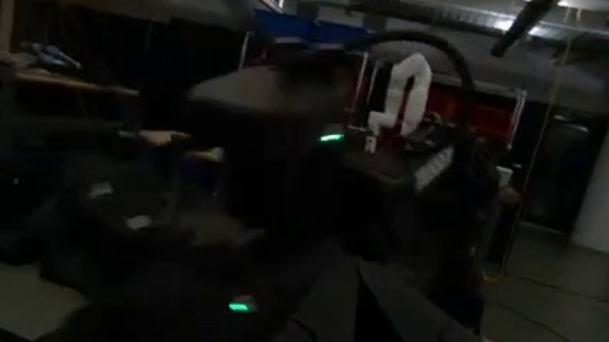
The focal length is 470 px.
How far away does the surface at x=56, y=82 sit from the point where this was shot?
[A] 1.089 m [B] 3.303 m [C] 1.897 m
B
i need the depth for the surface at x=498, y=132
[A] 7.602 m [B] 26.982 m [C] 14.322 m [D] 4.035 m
D
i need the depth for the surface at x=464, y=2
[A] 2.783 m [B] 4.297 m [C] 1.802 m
B
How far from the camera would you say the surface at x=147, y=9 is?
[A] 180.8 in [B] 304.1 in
A
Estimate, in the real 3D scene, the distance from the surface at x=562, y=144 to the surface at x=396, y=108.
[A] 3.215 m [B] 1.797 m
A
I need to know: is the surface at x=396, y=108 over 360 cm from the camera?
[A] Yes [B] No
B
